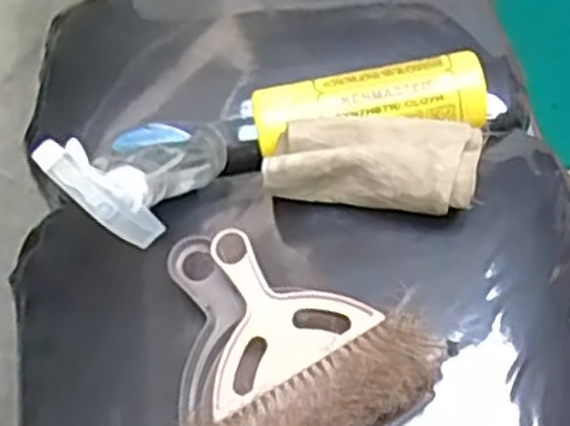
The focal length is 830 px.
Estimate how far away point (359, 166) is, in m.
0.60
